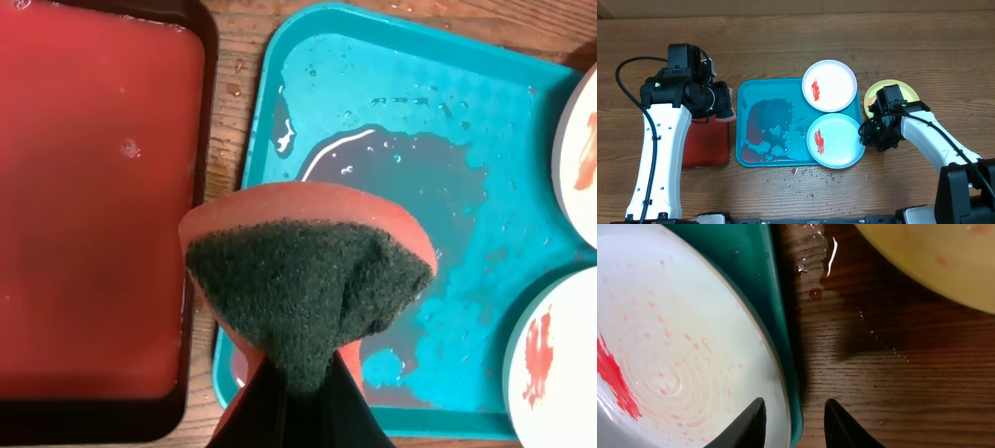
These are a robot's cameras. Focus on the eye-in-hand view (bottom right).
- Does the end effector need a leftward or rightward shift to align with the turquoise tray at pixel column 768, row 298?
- Left.
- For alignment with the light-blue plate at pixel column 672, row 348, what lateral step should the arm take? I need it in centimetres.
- Left: 7.2 cm.
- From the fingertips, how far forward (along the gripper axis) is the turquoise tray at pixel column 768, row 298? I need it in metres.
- Approximately 0.023 m.
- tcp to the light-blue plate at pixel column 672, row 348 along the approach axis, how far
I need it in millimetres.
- Approximately 32 mm.
